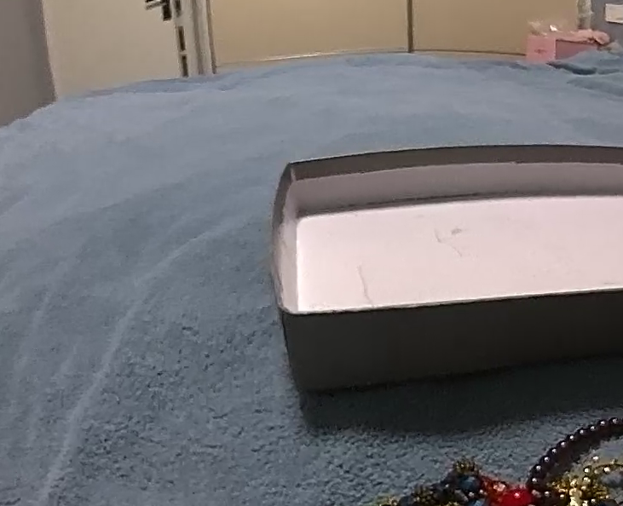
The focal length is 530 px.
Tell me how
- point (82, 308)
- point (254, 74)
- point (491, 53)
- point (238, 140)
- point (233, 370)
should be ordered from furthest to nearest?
point (491, 53)
point (254, 74)
point (238, 140)
point (82, 308)
point (233, 370)

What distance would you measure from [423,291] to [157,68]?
302.2 cm

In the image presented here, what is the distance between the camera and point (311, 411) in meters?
0.188

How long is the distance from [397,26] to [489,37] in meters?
0.439

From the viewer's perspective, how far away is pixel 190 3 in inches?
93.87

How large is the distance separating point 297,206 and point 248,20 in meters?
2.198

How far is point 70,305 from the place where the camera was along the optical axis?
0.271 m

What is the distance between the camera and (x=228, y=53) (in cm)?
231.9

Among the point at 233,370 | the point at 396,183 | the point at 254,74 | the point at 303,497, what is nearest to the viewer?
the point at 303,497

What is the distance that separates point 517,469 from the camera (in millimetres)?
155

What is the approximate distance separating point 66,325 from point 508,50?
2.518 metres

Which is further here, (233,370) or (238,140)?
(238,140)

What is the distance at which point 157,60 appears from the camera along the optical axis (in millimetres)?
2861

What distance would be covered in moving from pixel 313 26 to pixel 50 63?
1.744 m

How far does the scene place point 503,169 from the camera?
350 millimetres

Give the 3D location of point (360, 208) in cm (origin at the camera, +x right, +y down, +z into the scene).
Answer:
(3.2, -3.0, 34.9)

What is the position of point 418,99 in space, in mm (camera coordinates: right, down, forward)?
(152, -234, 751)

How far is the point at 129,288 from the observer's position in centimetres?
28.2

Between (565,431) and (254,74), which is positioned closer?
(565,431)

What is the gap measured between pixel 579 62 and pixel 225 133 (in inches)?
44.39

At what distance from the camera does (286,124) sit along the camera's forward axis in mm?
619

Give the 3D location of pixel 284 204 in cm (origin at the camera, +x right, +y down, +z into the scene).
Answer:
(-1.6, -3.0, 31.3)

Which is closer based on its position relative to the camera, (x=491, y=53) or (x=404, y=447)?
(x=404, y=447)
